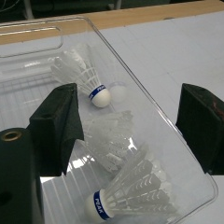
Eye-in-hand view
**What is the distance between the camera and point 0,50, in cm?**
32.3 centimeters.

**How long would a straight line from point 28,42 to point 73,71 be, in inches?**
Looks like 5.9 inches.

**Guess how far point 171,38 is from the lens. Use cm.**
40.6 centimeters from the camera.

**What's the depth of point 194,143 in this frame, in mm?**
The depth is 96 millimeters.

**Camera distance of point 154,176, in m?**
It's about 0.144 meters away.

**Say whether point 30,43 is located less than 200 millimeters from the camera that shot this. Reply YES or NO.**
NO.

